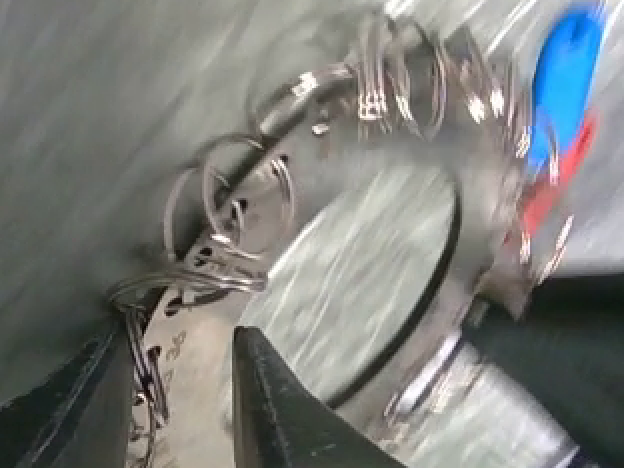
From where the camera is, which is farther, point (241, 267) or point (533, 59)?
point (533, 59)

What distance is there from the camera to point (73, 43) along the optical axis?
107 millimetres

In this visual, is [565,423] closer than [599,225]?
Yes

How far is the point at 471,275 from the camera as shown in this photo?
24.8 centimetres

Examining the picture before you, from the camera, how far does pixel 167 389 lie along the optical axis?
16.9 centimetres

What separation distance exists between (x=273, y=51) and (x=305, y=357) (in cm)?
9.8

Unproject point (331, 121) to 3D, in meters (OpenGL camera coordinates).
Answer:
(0.003, 0.023, -0.159)

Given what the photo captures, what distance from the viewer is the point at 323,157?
6.46 inches

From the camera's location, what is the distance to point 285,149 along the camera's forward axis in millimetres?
153

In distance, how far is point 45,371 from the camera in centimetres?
13.9

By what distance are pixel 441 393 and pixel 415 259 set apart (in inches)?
3.64

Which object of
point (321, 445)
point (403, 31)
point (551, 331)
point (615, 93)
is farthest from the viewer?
point (615, 93)

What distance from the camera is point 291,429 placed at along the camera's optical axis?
91 millimetres

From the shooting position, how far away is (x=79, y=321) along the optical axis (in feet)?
0.45

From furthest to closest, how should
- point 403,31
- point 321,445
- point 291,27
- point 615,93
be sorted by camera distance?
point 615,93 > point 403,31 > point 291,27 > point 321,445

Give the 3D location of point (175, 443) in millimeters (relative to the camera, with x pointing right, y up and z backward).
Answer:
(-33, -50, -185)

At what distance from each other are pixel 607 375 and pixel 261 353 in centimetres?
14.5

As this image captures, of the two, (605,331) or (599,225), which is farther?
(599,225)

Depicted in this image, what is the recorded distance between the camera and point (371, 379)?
0.810 feet

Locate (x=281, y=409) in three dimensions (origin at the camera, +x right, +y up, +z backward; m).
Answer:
(-0.004, -0.022, -0.098)

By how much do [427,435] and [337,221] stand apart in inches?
6.59

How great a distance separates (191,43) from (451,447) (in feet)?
0.92
